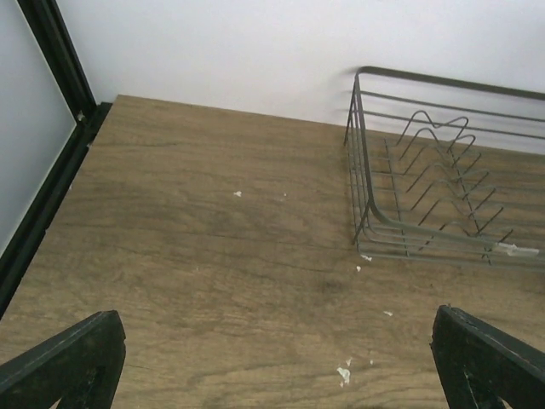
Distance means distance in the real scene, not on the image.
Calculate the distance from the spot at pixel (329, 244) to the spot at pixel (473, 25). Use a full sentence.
The actual distance between the spot at pixel (329, 244) and the spot at pixel (473, 25) is close to 12.6 inches.
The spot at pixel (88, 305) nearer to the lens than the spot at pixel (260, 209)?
yes
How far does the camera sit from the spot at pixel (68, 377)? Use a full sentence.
The distance from the camera to the spot at pixel (68, 377) comes out to 2.8 inches.
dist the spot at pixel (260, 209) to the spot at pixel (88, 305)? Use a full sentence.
A straight line from the spot at pixel (260, 209) to the spot at pixel (88, 305) would be 8.7 inches long.
